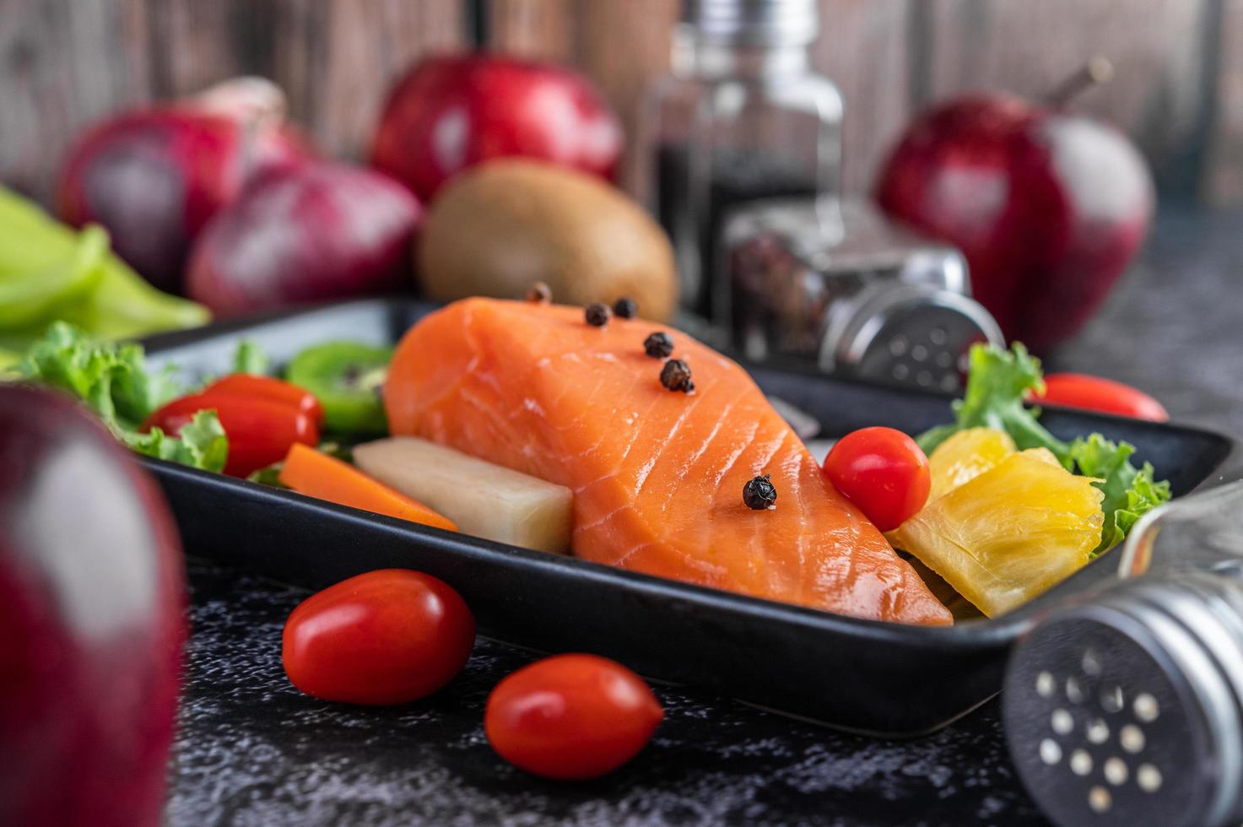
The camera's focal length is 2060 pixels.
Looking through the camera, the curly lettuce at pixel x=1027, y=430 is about 441 mm away.
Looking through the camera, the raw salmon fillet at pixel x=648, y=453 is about 399 mm away.
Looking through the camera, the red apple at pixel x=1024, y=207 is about 614 mm away.
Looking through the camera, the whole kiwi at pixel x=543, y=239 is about 592 mm away.
